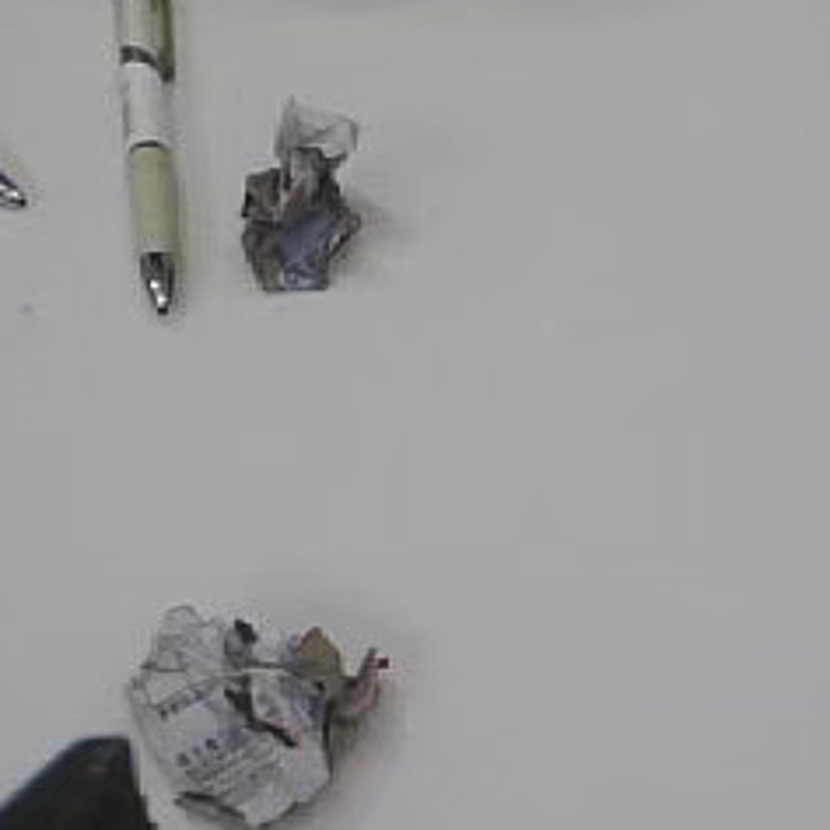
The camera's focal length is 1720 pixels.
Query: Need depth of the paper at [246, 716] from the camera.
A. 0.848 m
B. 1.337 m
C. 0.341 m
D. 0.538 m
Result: C
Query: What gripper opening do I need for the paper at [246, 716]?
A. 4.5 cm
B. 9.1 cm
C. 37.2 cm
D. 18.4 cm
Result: A
